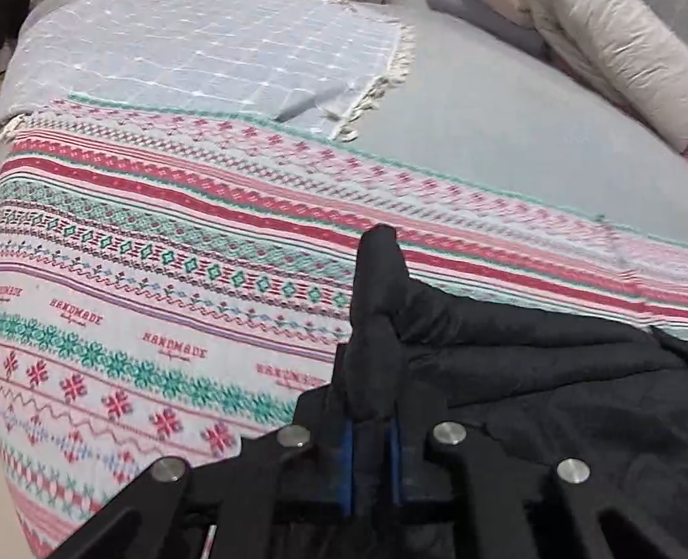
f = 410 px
Prompt: For this image, is the surface at <326, 47> less than 100 cm away from the camera?
(a) Yes (b) No
Response: (a) Yes

Prompt: Camera-to-surface at <630, 82> range?
(a) 204.9 cm (b) 101.8 cm (c) 412.1 cm
Response: (b) 101.8 cm

Prompt: What's the camera's distance to the surface at <486, 192>?
(a) 8.4 cm (b) 14.7 cm (c) 25.6 cm (d) 44.9 cm
Response: (d) 44.9 cm

Prompt: Is the surface at <573, 280> less than 20 cm out from the lens?
(a) No (b) Yes
Response: (a) No

